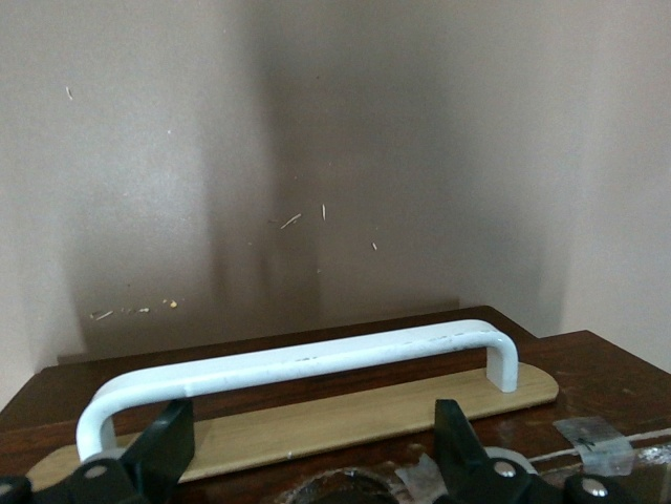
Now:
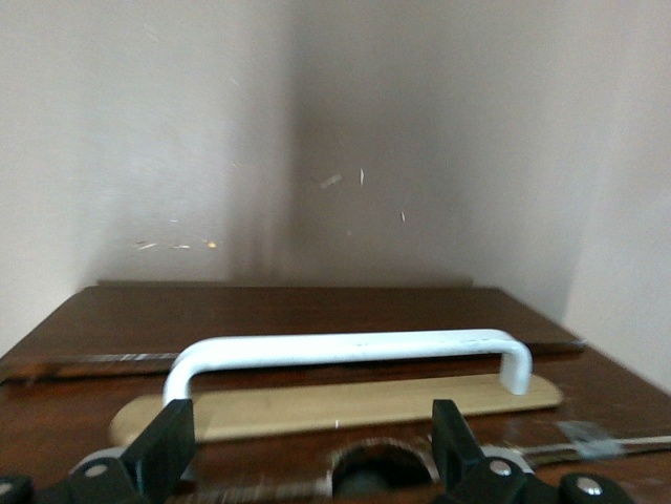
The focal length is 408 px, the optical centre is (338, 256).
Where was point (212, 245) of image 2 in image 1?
[173, 304]
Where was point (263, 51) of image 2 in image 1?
[194, 94]
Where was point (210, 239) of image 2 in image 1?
[170, 298]
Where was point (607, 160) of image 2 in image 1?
[590, 152]
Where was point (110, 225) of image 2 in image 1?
[60, 300]
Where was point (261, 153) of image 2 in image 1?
[210, 203]
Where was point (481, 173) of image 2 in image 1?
[454, 187]
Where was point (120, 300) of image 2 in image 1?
[77, 383]
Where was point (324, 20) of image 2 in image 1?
[256, 50]
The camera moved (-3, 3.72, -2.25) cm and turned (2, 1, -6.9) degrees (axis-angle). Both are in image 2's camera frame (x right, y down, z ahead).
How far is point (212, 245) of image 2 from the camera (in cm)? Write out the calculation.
In image 1: (173, 304)
Lens distortion: small
Corrected for the turn = (173, 304) rotated by (-2, -1, 6.9) degrees = (159, 298)
Disparity in x = 159 - 212 = -53 px
Pixels from centre = 159 - 338 = -179 px
Depth = (focal length × move right - pixels from centre × move ahead) / disparity = (408 × (-3) - (-179) × (-2.25)) / (-53) = (-1224 - 402.75) / (-53) = -1626.75 / (-53) = 30.7 cm
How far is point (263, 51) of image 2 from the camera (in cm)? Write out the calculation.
In image 1: (194, 94)
Lens distortion: small
Corrected for the turn = (194, 94) rotated by (-2, -1, 6.9) degrees = (208, 93)
Disparity in x = 208 - 263 = -55 px
Pixels from centre = 208 - 338 = -130 px
Depth = (focal length × move right - pixels from centre × move ahead) / disparity = (408 × (-3) - (-130) × (-2.25)) / (-55) = (-1224 - 292.5) / (-55) = -1516.5 / (-55) = 27.6 cm
